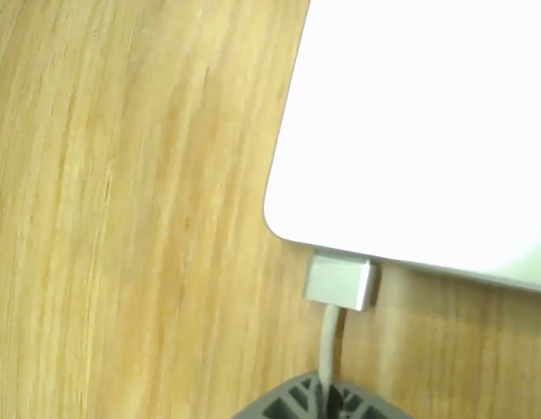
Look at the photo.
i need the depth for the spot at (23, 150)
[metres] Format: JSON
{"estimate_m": 0.165}
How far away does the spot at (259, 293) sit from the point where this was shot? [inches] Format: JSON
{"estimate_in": 5.1}
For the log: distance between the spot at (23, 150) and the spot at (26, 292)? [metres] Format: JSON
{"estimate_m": 0.052}
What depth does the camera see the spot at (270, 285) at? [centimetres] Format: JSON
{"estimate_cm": 12.8}
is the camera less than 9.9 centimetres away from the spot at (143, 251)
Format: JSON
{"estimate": false}
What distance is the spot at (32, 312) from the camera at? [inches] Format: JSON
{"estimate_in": 5.9}
